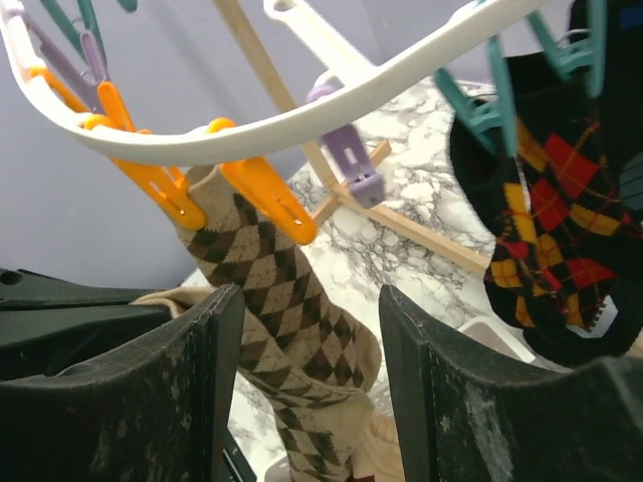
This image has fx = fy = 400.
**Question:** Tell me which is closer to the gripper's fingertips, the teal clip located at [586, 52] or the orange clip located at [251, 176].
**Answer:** the orange clip

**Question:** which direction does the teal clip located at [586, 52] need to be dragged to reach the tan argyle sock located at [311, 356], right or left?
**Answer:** left

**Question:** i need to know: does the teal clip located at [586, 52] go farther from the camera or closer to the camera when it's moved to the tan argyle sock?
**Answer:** farther

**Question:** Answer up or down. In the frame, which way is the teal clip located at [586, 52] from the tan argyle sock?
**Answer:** up

